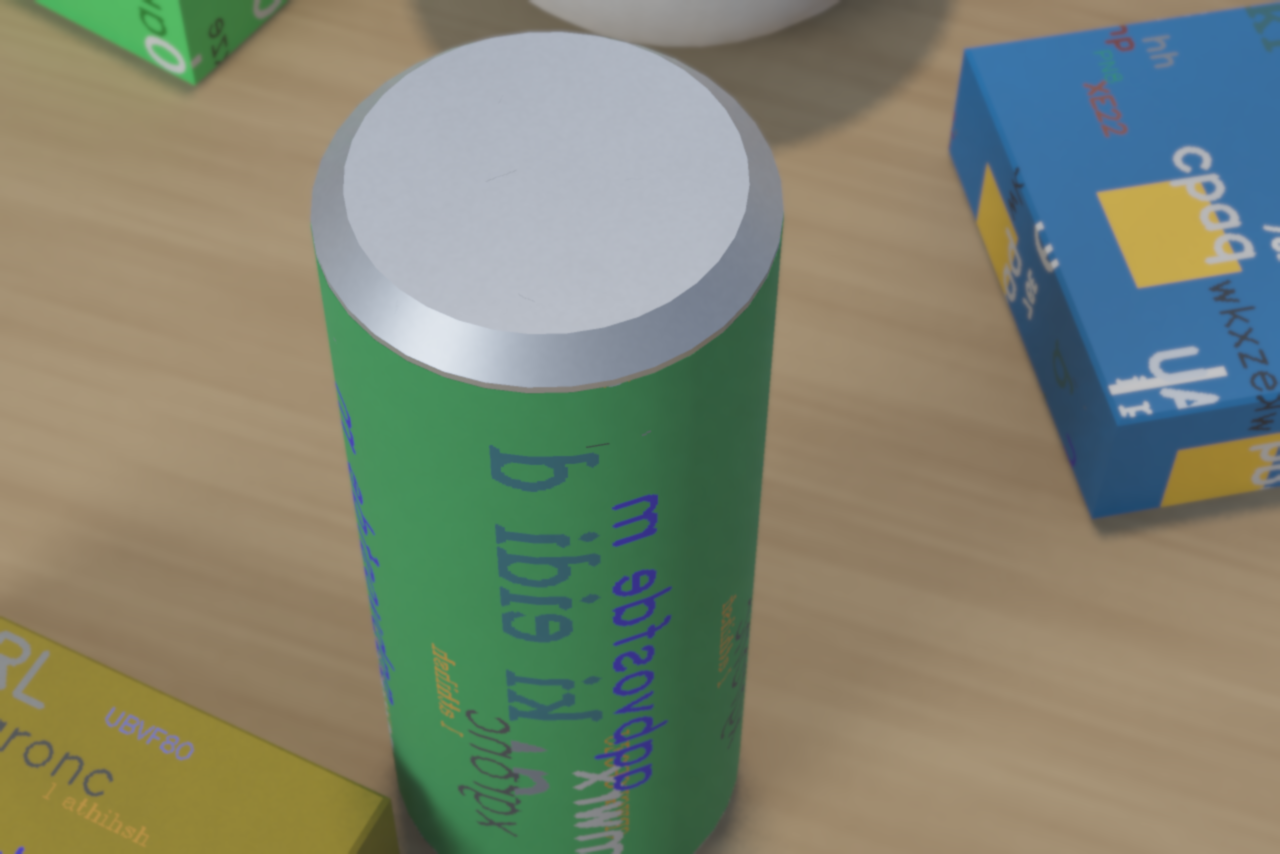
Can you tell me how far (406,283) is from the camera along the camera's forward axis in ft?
0.852

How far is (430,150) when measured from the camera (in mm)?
271

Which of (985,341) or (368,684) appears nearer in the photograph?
(368,684)

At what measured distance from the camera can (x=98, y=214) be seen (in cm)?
44.3

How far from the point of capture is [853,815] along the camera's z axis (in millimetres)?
372

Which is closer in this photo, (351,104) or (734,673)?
(734,673)

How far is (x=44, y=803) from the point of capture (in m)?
0.341

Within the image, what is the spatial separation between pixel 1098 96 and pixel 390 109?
7.30 inches

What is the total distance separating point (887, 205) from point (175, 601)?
148 millimetres

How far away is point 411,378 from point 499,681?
59 mm

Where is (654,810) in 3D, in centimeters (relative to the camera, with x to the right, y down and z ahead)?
(0.2, 5.4, 34.1)

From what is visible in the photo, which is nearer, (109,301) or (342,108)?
(109,301)

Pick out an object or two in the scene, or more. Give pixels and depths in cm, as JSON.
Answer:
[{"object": "can", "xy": [555, 432], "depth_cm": 26.3}]

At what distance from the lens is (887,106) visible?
18.12 inches

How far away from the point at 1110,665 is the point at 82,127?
0.214 meters

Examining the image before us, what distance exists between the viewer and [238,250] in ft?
1.437

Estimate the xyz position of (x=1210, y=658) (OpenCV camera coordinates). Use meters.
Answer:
(0.091, 0.037, 0.389)

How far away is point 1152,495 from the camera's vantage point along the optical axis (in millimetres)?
401
